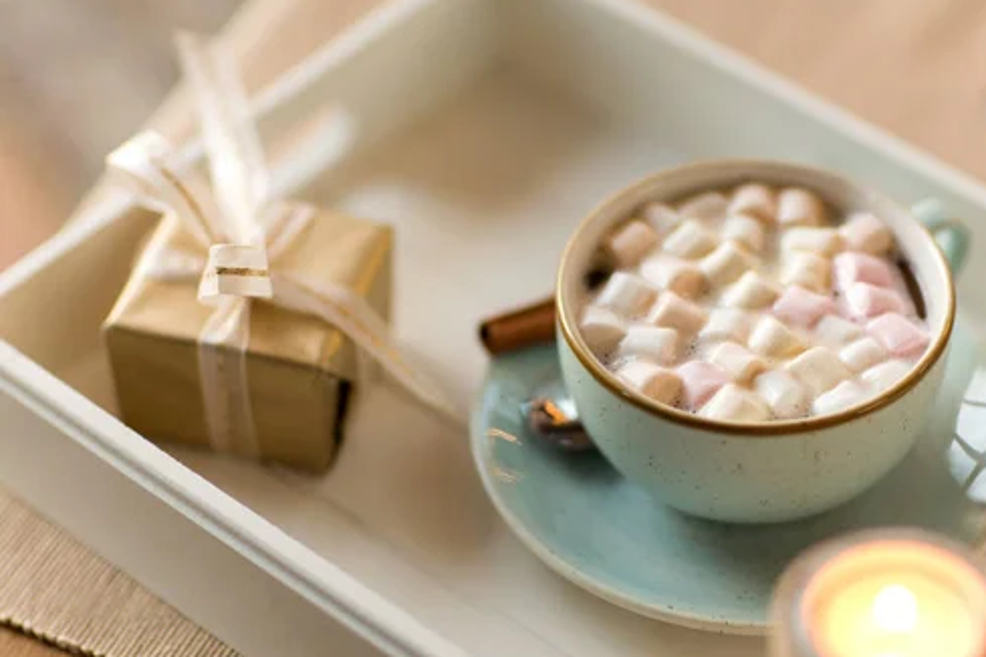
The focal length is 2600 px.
Is the breadth of the ceramic mug at pixel [769, 446] smaller than 8 inches?
Answer: Yes
Is the breadth of the gold gift box smaller than 6 inches?
Answer: Yes
What's the end-to-end length of the gold rim of mug at pixel [732, 426]? Round it. Write numbers in words.
Answer: Four inches
